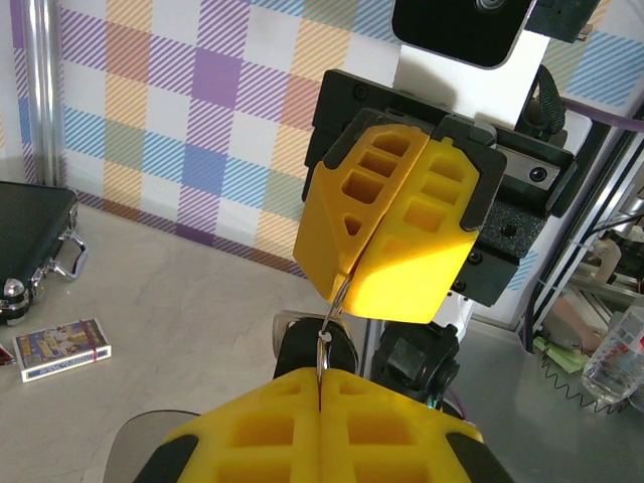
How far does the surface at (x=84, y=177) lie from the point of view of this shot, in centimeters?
roughly 85.7cm

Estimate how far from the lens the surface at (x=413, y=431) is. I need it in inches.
roughly 2.6in

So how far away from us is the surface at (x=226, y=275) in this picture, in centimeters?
roughly 69.9cm

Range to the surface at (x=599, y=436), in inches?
roughly 22.5in

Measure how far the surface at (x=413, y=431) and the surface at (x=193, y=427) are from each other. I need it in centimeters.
roughly 3.7cm

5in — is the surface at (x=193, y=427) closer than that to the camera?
yes

